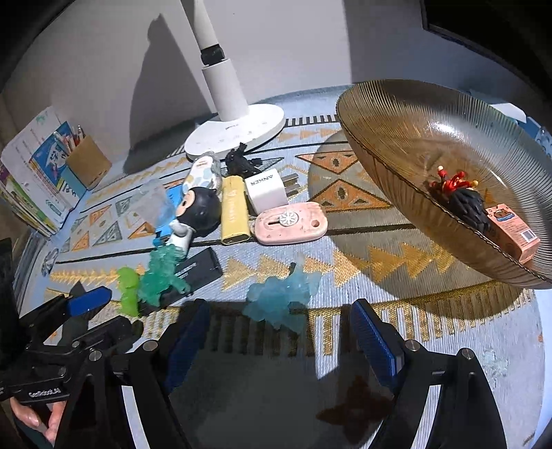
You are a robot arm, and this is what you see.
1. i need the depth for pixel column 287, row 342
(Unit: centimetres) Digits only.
12.1
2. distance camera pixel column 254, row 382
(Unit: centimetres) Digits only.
11.0
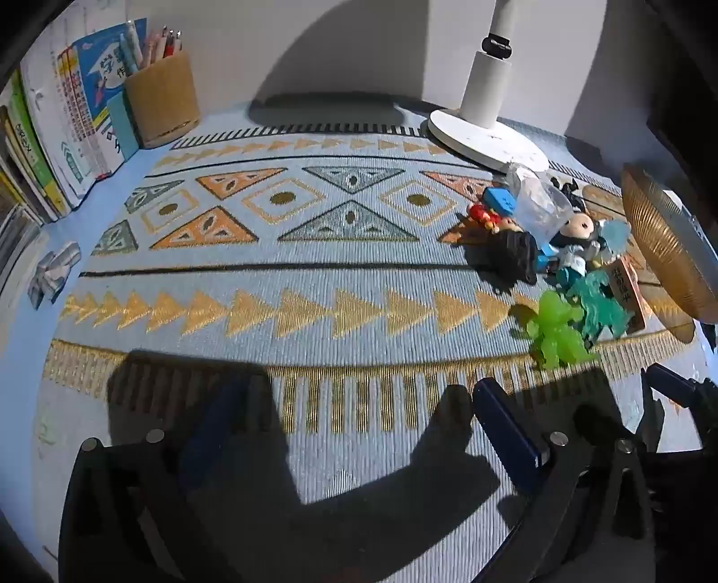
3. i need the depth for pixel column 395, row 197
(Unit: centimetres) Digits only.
19.2
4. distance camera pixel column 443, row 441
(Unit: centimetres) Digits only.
10.4
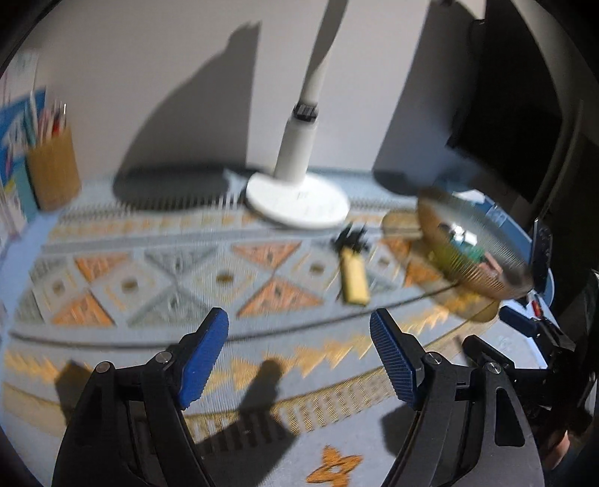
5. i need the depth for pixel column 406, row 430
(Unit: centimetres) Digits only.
13.2
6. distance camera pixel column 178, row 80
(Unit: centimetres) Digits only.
24.0
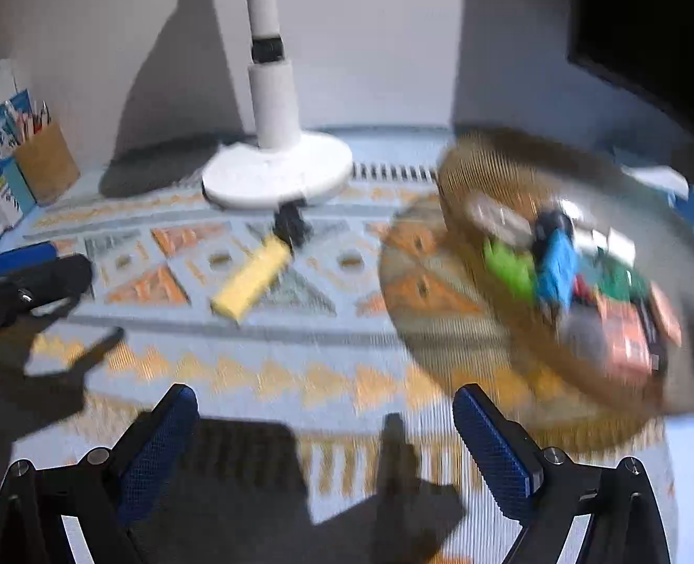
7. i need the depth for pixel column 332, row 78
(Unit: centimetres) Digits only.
33.3
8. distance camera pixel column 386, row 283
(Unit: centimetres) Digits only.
21.5
